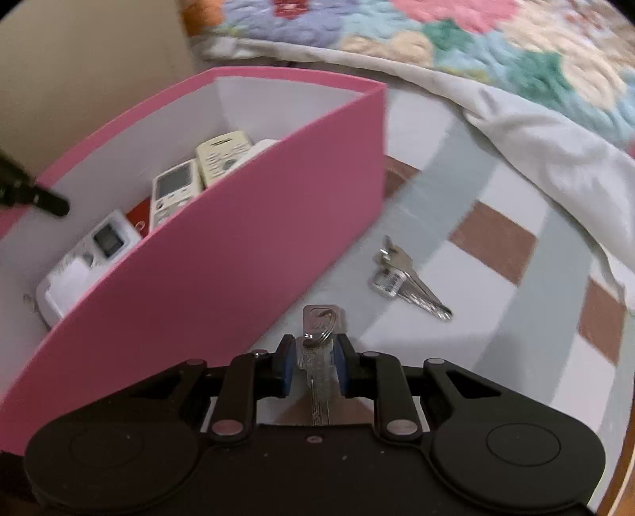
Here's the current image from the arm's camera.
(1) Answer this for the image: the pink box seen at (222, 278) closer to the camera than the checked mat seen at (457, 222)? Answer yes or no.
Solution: yes
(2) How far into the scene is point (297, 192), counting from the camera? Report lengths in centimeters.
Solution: 13 cm from the camera.
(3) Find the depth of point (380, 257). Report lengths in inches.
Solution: About 8 in from the camera.
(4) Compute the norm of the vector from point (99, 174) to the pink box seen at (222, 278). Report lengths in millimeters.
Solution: It's about 202 mm.
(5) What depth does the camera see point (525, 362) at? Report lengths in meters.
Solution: About 0.15 m.
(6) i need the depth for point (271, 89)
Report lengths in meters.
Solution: Roughly 0.21 m from the viewpoint.
